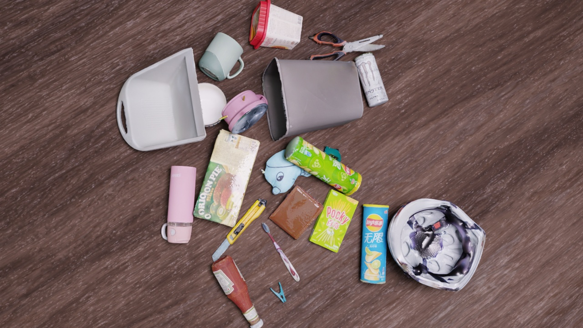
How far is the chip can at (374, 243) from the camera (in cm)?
115.1
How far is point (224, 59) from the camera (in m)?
1.097
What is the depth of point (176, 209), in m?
1.062
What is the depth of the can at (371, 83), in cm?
119.6
